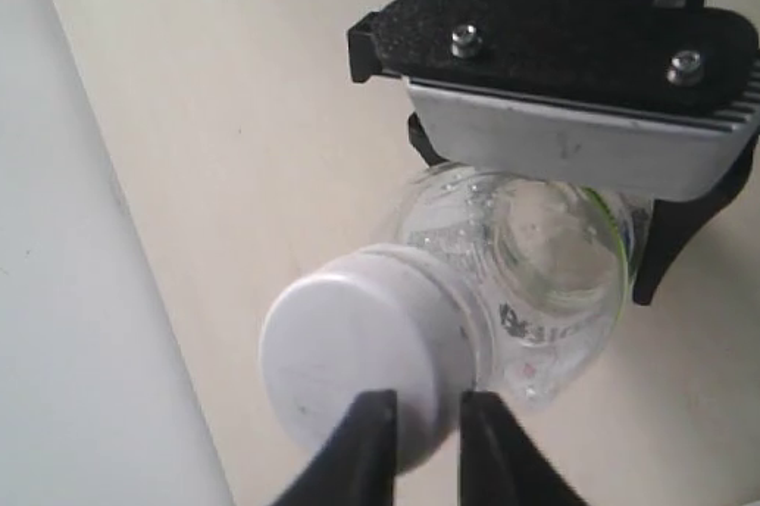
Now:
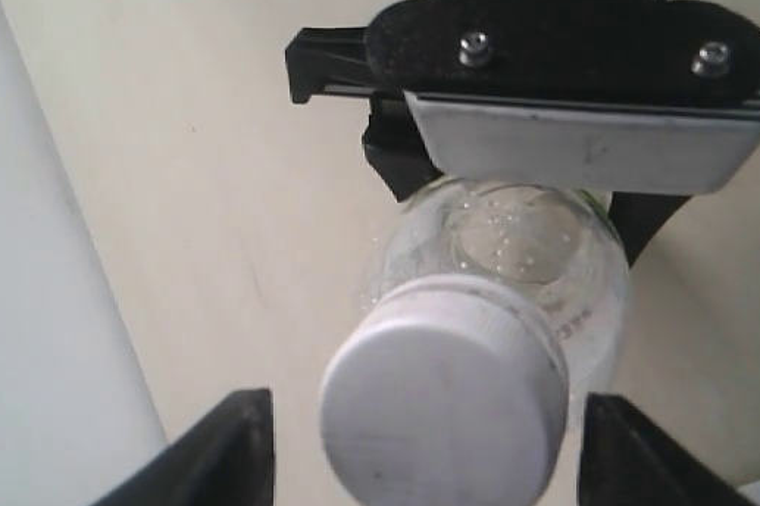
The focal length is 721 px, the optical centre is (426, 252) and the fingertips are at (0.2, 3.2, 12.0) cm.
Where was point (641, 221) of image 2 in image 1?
[677, 227]
